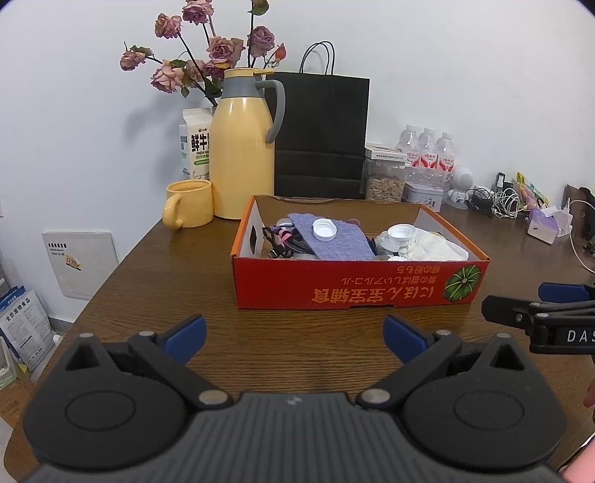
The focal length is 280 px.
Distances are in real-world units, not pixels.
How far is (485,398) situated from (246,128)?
1.755 ft

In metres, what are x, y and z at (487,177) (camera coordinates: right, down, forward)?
(0.683, -0.251, 0.797)

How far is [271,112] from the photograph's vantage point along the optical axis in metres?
0.614

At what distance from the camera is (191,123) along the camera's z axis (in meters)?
0.547

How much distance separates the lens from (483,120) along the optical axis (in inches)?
27.69

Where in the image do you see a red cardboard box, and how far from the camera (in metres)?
(357, 288), 0.309 metres

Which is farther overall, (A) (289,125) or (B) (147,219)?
(B) (147,219)

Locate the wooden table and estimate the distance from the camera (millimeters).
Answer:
[155,296], 329 millimeters

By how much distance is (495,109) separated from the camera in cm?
68.1

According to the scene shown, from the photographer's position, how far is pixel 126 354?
78mm

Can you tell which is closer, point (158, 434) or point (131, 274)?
point (158, 434)

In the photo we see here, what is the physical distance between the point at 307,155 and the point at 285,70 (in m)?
0.263

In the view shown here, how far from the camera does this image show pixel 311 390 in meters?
0.224

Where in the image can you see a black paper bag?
[321, 138]

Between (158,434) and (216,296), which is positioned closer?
(158,434)

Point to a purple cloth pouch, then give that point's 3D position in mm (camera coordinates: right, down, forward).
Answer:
(334,243), at (49, -6, 347)

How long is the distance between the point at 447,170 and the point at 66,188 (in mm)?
1313

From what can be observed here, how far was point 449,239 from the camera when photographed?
1.324 feet

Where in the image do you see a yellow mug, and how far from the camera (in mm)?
[189,204], 504 mm

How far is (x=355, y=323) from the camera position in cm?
30.6

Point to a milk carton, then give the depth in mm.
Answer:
(193, 148), 570 mm

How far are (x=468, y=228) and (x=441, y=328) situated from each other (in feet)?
1.430

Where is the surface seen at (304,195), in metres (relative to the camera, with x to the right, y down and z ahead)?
(0.020, -0.134, 0.698)
